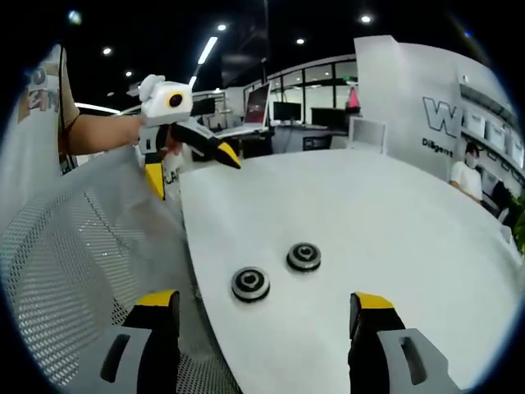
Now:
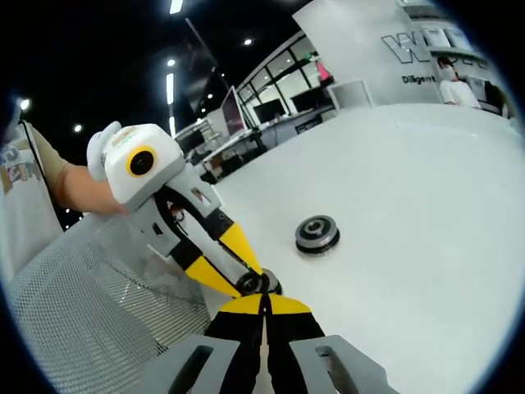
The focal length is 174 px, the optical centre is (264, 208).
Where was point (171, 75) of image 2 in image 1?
[214, 39]
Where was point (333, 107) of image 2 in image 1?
[346, 135]
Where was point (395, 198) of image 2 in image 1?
[369, 251]
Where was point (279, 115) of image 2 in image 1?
[293, 119]
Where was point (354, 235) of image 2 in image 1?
[331, 268]
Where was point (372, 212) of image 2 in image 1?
[348, 255]
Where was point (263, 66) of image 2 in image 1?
[301, 68]
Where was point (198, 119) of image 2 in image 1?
[217, 88]
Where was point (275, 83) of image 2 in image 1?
[303, 87]
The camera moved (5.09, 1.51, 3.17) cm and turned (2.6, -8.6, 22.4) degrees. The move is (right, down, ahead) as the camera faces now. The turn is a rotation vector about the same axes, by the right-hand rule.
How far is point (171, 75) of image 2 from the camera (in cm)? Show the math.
Match in image 1: (214, 39)
Lens distortion: too large to triangulate
Estimated depth ≈ 183.0 cm
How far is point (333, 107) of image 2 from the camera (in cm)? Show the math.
Match in image 1: (346, 135)
Lens distortion: too large to triangulate
Estimated depth ≈ 180.6 cm
